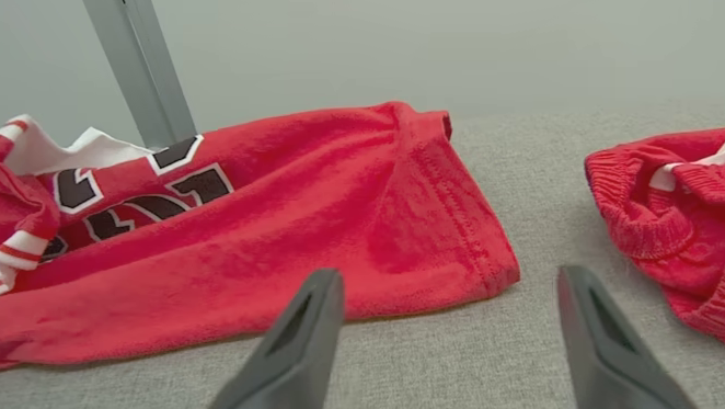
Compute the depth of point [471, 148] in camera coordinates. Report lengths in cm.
37.0 cm
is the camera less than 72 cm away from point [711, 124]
Yes
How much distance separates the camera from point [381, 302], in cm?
23.6 cm
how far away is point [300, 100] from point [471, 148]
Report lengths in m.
0.390 m
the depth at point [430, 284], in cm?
23.7 cm
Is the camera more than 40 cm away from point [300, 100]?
Yes
